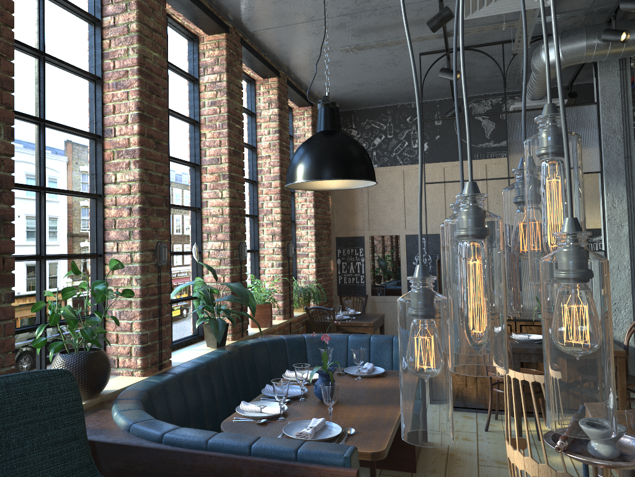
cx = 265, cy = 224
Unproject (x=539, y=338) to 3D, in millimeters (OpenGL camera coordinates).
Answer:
(2191, -912, -4361)

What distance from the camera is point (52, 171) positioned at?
2831 millimetres

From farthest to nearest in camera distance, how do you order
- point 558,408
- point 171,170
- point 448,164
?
point 448,164 > point 171,170 > point 558,408

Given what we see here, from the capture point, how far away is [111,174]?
10.3 ft

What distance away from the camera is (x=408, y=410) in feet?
2.70

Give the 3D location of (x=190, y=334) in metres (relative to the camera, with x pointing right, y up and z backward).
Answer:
(-0.57, -0.83, -4.14)

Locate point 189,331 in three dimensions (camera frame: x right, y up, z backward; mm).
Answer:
(-573, -806, -4125)

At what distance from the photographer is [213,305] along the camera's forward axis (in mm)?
3845

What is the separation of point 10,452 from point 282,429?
4.01 feet

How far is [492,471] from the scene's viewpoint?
363 centimetres

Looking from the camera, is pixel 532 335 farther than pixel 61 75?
Yes

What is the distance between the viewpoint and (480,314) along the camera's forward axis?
74cm

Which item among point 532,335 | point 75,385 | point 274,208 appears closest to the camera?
point 75,385

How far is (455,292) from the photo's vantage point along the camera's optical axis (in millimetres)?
758

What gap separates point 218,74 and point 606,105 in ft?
10.7

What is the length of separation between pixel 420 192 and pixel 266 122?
4683 mm

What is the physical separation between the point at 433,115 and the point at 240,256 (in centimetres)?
377

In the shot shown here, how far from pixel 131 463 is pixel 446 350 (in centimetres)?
161

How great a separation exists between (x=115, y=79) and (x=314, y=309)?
3.27 metres

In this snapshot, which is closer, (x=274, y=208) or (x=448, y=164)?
(x=274, y=208)

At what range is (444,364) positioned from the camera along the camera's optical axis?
2.67 ft

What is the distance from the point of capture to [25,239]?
264cm

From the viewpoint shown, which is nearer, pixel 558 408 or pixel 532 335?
pixel 558 408
